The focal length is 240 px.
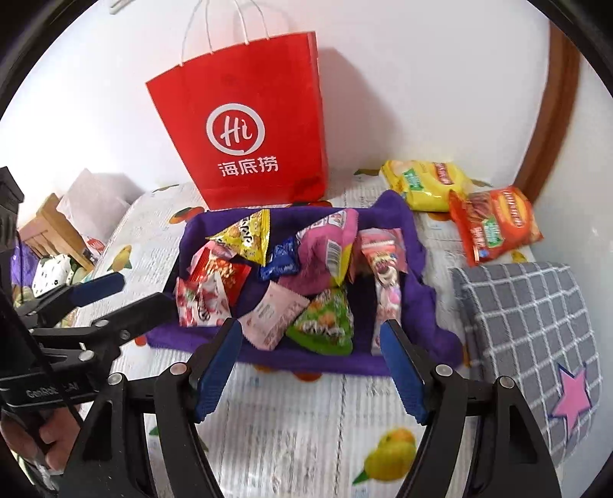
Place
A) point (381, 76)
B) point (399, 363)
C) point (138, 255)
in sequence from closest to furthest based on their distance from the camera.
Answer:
point (399, 363), point (381, 76), point (138, 255)

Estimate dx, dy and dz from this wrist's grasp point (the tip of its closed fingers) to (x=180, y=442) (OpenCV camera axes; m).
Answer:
(-0.037, 0.013, -0.087)

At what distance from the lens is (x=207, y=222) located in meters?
0.348

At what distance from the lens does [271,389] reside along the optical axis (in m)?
0.224

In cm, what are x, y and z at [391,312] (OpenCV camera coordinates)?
(8.0, 5.3, 22.6)

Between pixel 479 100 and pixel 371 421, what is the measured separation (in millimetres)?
523

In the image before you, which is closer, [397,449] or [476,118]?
[397,449]

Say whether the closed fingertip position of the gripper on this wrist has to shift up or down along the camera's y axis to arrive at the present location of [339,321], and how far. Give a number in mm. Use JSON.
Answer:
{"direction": "down", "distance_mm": 24}

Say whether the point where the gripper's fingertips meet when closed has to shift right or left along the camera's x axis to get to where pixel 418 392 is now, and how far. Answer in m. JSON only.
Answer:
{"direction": "right", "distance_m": 0.037}

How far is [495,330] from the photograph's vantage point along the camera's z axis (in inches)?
7.79

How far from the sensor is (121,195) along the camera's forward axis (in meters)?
0.476

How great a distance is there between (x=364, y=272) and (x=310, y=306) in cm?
7.8

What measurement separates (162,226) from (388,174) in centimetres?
43.7

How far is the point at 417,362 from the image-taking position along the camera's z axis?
0.079 meters

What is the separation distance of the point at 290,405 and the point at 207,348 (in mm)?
171

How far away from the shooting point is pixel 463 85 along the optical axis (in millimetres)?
260

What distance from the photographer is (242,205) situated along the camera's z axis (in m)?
0.398

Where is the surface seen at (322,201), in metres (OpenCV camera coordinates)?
(0.017, -0.100, 0.395)

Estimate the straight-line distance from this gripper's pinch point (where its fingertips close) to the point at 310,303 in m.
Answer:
0.128

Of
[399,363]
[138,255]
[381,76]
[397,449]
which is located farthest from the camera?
[138,255]

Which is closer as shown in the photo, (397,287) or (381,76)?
(397,287)

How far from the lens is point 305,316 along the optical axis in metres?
0.244

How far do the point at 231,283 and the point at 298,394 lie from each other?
0.510 feet

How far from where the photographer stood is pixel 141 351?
0.250m

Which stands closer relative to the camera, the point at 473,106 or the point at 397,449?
the point at 397,449

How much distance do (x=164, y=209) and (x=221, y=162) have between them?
0.736 feet

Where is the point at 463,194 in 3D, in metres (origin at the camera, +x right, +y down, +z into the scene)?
(0.235, -0.102, 0.303)
